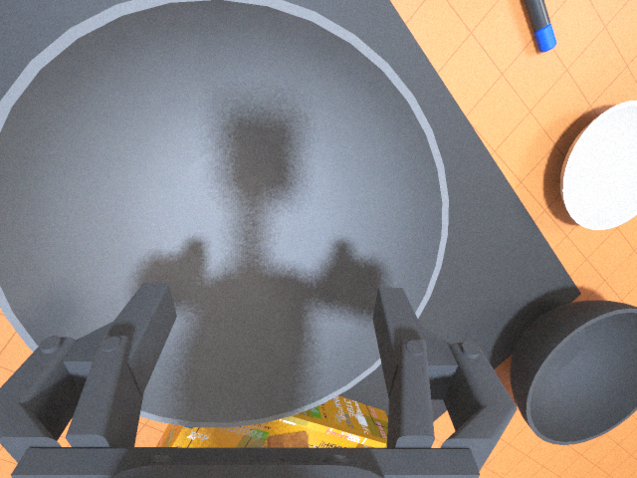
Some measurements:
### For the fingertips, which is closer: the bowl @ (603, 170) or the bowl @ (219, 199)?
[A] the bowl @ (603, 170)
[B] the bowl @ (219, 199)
B

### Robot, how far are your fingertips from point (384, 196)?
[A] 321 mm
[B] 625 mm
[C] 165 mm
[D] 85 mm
D

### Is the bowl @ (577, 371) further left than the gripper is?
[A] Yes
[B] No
B

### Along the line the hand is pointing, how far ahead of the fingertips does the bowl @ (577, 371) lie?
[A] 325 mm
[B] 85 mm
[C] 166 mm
B

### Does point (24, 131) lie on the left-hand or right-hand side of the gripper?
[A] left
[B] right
A

